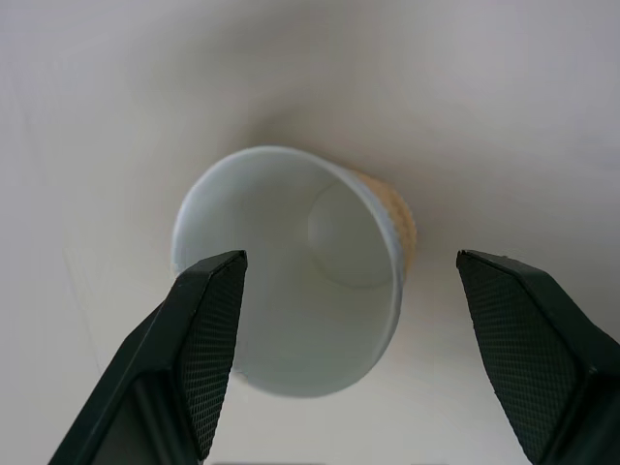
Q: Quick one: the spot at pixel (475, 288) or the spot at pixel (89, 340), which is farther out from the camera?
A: The spot at pixel (89, 340)
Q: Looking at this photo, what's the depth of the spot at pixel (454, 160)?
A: Approximately 0.164 m
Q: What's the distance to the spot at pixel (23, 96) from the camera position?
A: Approximately 0.260 m
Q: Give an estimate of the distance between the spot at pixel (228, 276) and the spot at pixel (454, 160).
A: Approximately 0.119 m
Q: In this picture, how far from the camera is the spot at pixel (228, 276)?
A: Approximately 0.087 m
